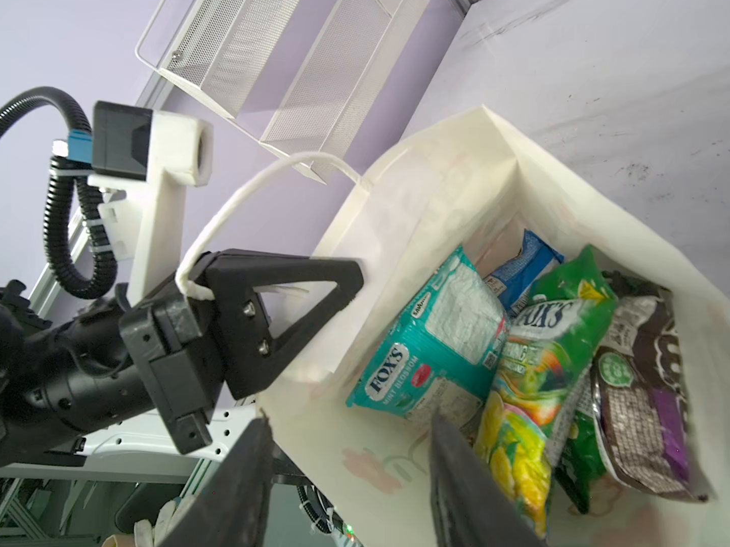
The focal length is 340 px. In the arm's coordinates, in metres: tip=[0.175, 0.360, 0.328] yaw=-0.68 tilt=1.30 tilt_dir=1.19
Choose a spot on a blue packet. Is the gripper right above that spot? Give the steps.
Blue packet: pixel (521, 269)
Spot straight below the gripper: (548, 478)
Error right in the picture ≈ 0.020 m, ignoring height (the point only appears left of the landing spot because of the viewpoint)
Error up in the picture ≈ 0.114 m
Picture right, in the arm's axes = (cos(yaw), sin(yaw)) = (cos(-0.68), sin(-0.68)) = (0.778, -0.629)
Picture up, in the arm's axes = (-sin(yaw), cos(yaw)) = (0.629, 0.778)
Move = error right · picture right + error up · picture up = 0.020 · (0.778, -0.629) + 0.114 · (0.629, 0.778) = (0.087, 0.076) m
Target = tip + move = (0.175, 0.360) + (0.087, 0.076) = (0.262, 0.436) m
Length of the move = √(0.087² + 0.076²) = 0.116 m
Lined up (within 0.02 m)? 0.116 ≥ 0.02, so no
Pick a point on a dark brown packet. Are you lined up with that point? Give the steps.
Dark brown packet: pixel (643, 380)
Spot straight below the gripper: (548, 478)
Error right in the picture ≈ 0.054 m
Error up in the picture ≈ 0.033 m
Picture right, in the arm's axes = (cos(yaw), sin(yaw)) = (cos(-0.68), sin(-0.68)) = (0.778, -0.629)
Picture up, in the arm's axes = (-sin(yaw), cos(yaw)) = (0.629, 0.778)
Move = error right · picture right + error up · picture up = 0.054 · (0.778, -0.629) + 0.033 · (0.629, 0.778) = (0.063, -0.008) m
Target = tip + move = (0.175, 0.360) + (0.063, -0.008) = (0.238, 0.352) m
Length of the move = √(0.063² + (-0.008)²) = 0.064 m
Lined up (within 0.02 m)? 0.064 ≥ 0.02, so no
